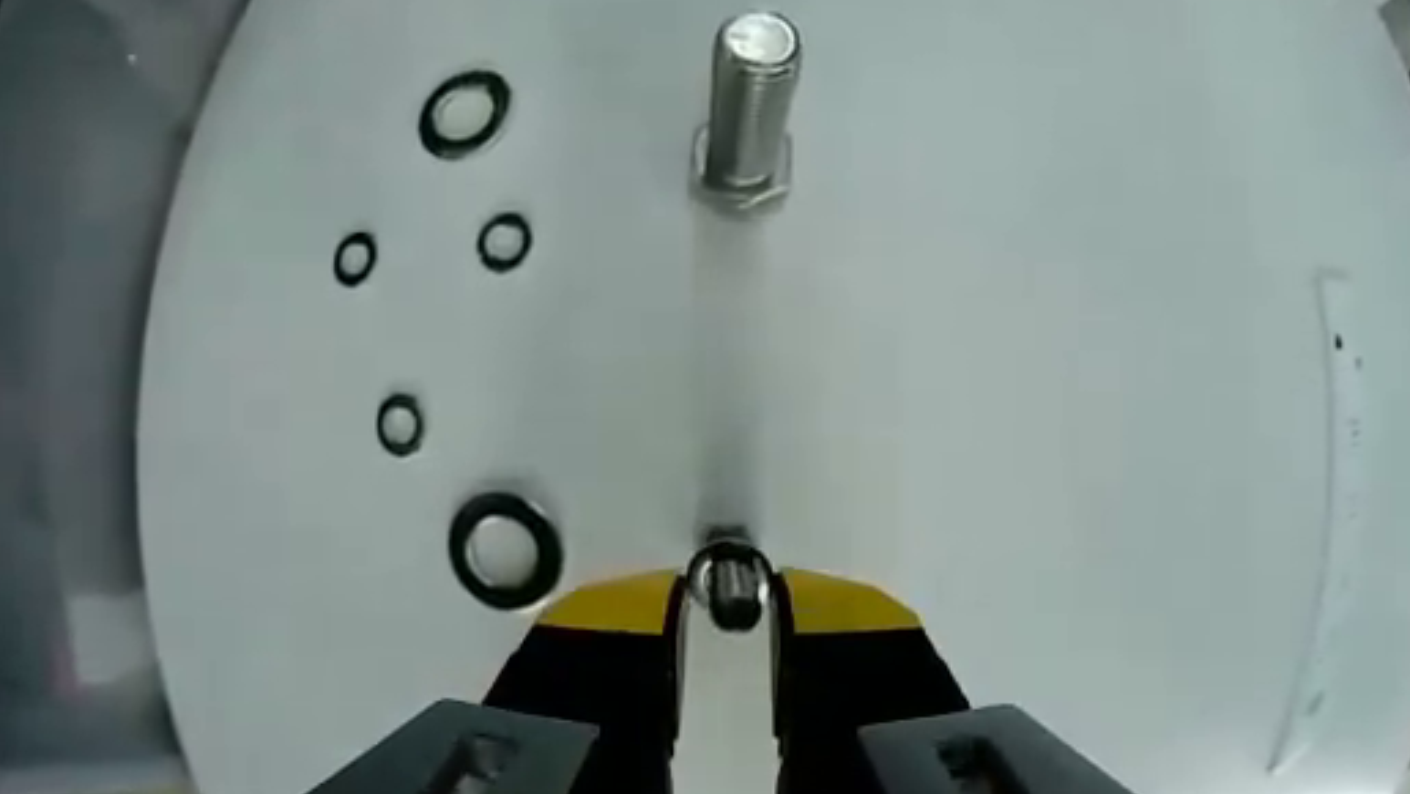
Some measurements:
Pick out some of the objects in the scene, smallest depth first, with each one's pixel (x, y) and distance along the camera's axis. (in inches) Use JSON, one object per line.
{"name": "silver metal bolt", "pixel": [729, 576], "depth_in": 4.7}
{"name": "silver metal bolt", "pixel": [743, 154], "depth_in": 5.8}
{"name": "black rubber ring", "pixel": [543, 581], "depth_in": 5.9}

